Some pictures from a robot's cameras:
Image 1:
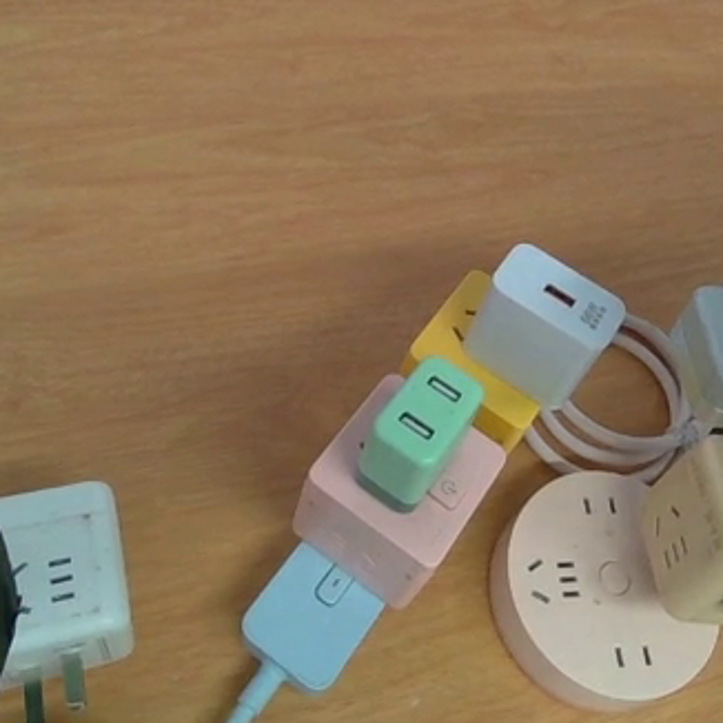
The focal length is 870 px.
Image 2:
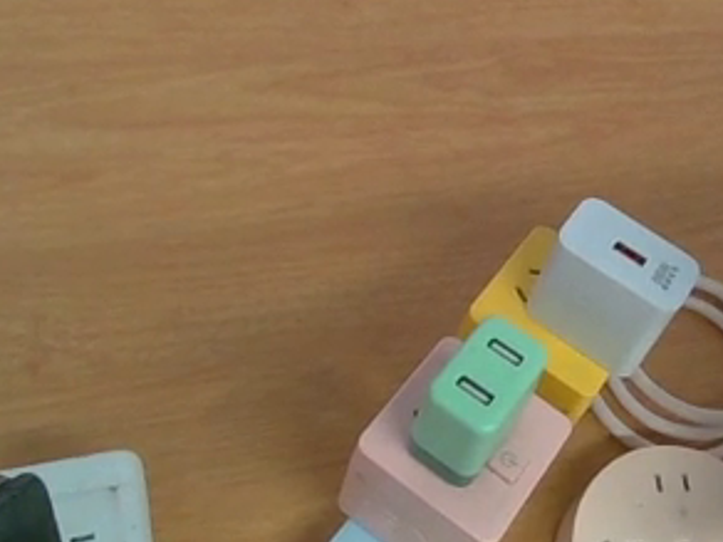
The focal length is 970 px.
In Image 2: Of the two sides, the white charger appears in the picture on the right.
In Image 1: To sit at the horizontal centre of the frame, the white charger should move right.
